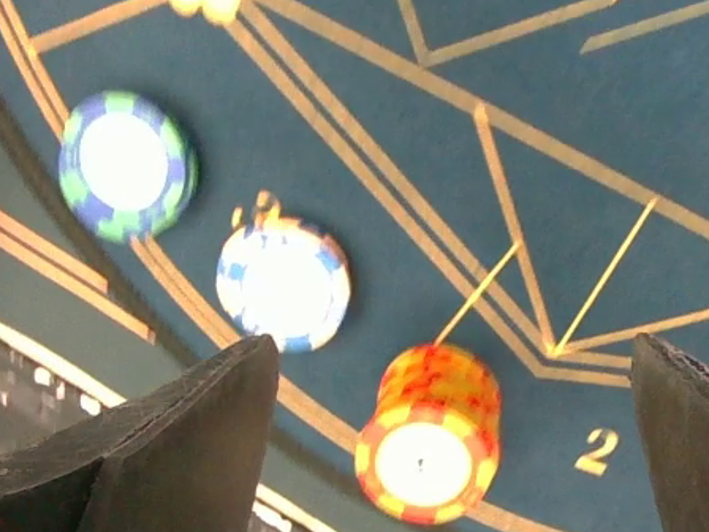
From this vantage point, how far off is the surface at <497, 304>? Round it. 22 cm
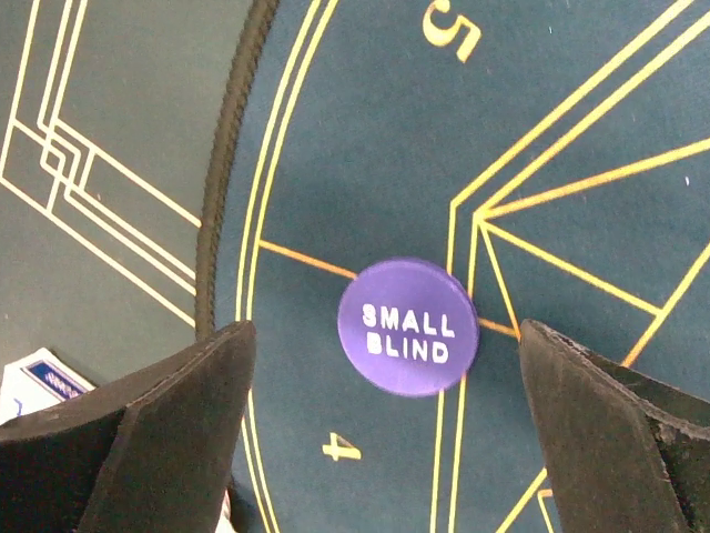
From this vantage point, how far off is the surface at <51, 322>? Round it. 23 cm
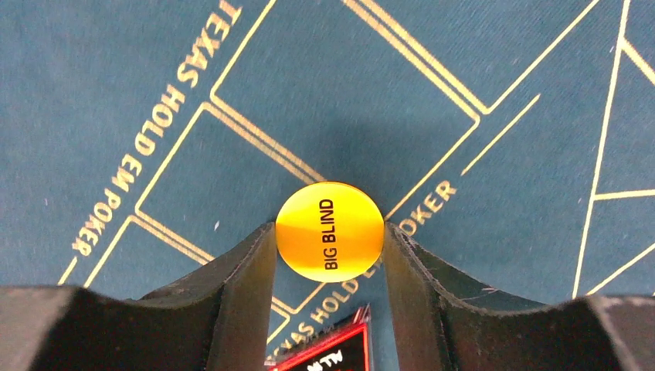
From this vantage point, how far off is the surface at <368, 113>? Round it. 13 cm
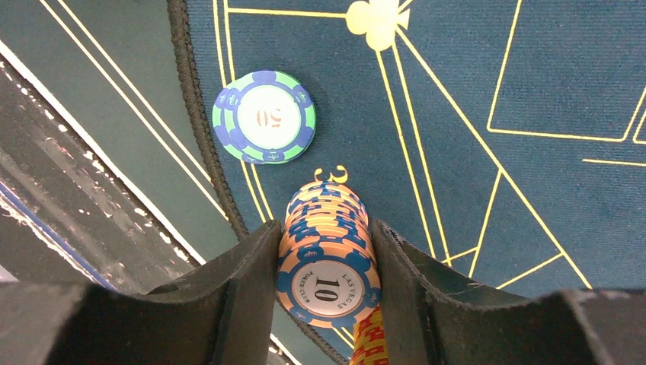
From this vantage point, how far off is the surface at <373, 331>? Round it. 16 cm
